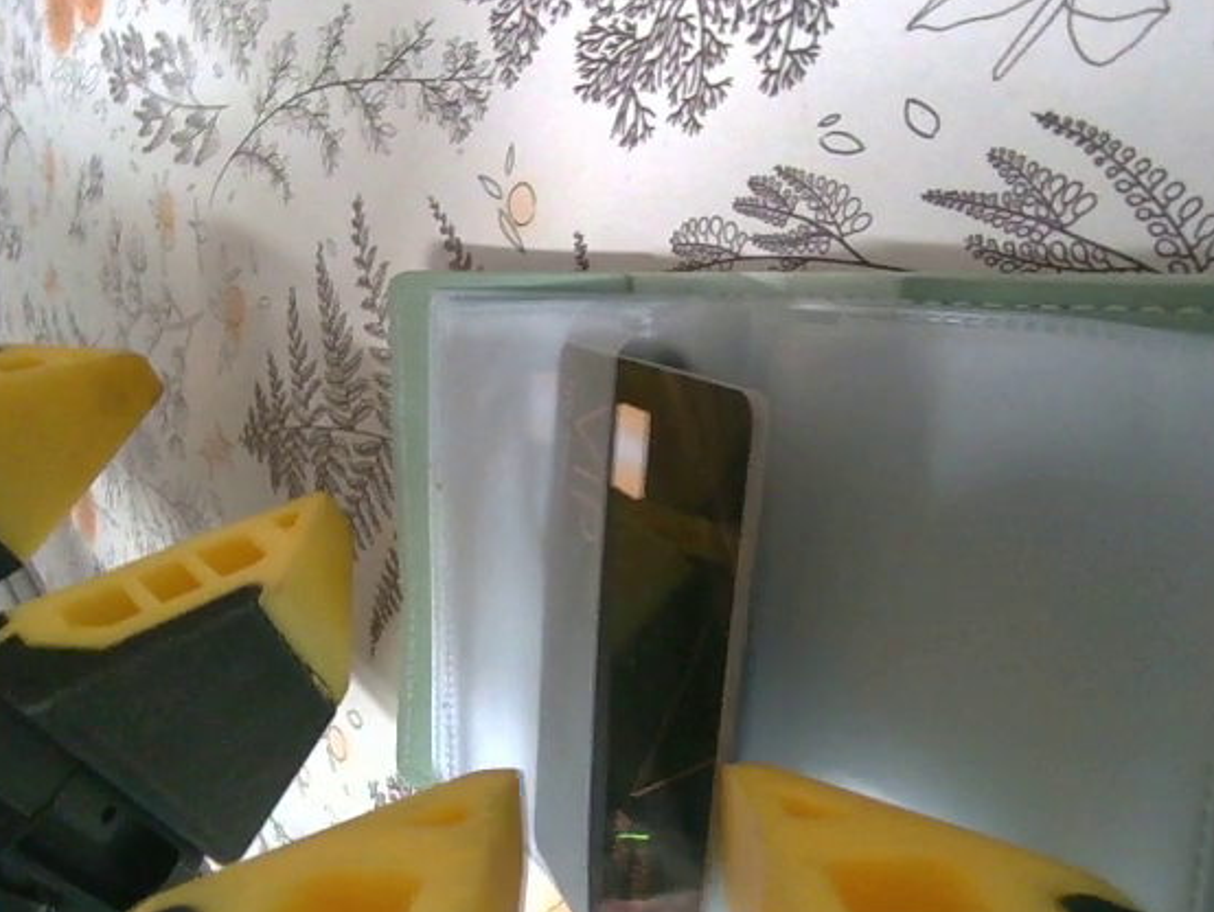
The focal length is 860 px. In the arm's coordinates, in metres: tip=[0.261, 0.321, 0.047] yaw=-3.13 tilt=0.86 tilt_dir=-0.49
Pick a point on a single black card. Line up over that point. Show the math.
Single black card: pixel (662, 612)
Where the gripper would land: (734, 755)
Offset right in the picture ≈ -0.009 m
Offset up in the picture ≈ 0.018 m
Picture right, in the arm's axes = (cos(yaw), sin(yaw)) = (cos(-3.13), sin(-3.13)) = (-1.000, -0.012)
Picture up, in the arm's axes = (-sin(yaw), cos(yaw)) = (0.012, -1.000)
Move = offset right × picture right + offset up × picture up = -0.009 × (-1.000, -0.012) + 0.018 × (0.012, -1.000) = (0.009, -0.018) m
Target = tip + move = (0.261, 0.321) + (0.009, -0.018) = (0.270, 0.303) m
Distance to move = √(0.009² + (-0.018)²) = 0.02012 m
Lined up already (within 0.02 m)? 0.02012 ≥ 0.02, so no
